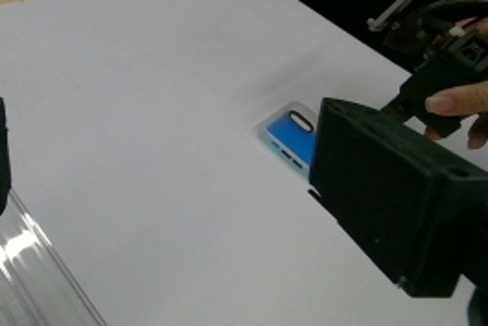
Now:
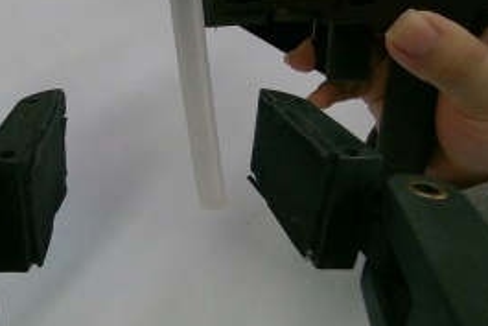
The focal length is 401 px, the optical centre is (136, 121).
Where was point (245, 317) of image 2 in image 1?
[353, 266]
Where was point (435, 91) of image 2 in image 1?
out of view
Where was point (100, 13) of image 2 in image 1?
[229, 17]
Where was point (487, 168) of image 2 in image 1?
out of view
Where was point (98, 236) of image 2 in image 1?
[238, 188]
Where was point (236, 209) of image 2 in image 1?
hidden
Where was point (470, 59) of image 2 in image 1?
out of view
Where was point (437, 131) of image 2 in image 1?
out of view
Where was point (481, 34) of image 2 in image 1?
out of view
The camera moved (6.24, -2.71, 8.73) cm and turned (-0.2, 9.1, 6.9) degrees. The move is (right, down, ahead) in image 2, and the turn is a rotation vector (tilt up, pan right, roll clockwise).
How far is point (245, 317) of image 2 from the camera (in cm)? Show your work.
Match in image 1: (353, 266)
Lens distortion: small
Without the rotation = (353, 266) rotated by (0.2, -9.1, -6.9) degrees = (291, 233)
Parallax in y = 233 - 317 = -84 px
Pixels from centre = 233 - 121 = 112 px
Depth = (focal length * move down - pixels from centre * move ahead) / parallax = (401 * (-2.71) - 112 * 8.73) / (-84) = (-1086.71 - 977.76) / (-84) = -2064.47 / (-84) = 24.6 cm
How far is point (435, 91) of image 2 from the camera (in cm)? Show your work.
Match in image 1: out of view, so can't triangulate
Depth by eye: about 18.7 cm
